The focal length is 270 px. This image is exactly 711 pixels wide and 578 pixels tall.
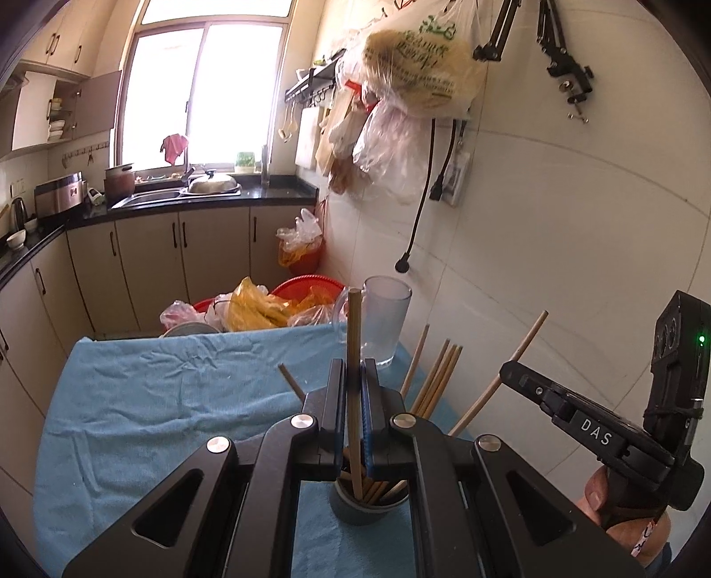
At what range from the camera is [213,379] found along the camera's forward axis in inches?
15.43

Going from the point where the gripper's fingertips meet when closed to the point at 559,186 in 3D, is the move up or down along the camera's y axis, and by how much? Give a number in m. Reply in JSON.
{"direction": "up", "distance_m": 0.203}

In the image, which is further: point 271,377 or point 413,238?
point 413,238

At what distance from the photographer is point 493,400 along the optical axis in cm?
46.6

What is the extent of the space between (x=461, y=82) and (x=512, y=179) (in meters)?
0.199

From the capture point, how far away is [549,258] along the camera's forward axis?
34.7 cm

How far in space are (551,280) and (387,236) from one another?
50.6 cm

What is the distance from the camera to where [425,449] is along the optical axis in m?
0.066

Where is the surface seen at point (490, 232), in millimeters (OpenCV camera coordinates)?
(254, -118, 453)

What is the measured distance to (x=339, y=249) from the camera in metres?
1.110

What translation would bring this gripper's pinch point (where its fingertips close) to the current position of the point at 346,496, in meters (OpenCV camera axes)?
(-0.006, 0.150, 0.073)

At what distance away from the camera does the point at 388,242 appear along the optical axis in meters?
0.778

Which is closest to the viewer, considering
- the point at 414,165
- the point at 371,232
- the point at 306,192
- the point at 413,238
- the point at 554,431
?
the point at 554,431

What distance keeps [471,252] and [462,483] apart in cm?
50.4

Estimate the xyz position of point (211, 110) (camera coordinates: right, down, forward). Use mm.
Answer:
(-943, -1235, 1318)

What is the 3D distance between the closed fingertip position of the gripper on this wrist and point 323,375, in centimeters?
34.0

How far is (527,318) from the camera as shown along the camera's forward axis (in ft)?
1.298

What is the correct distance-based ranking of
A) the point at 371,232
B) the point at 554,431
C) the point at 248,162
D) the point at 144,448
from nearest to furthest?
the point at 144,448 → the point at 554,431 → the point at 371,232 → the point at 248,162

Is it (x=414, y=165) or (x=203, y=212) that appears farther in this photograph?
(x=203, y=212)

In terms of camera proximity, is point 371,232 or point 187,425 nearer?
point 187,425

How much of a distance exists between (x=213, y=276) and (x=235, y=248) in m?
0.193

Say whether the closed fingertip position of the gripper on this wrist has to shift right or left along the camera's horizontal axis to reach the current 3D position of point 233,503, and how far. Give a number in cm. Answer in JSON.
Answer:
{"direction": "left", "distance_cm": 3.3}

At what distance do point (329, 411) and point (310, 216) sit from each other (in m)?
1.132

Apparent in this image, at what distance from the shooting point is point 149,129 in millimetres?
1190

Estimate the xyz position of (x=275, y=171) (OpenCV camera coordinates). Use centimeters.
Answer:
(-51.8, -82.5, 163.1)

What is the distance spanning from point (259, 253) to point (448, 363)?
1.295 m

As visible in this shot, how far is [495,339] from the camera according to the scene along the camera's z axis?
0.464 m
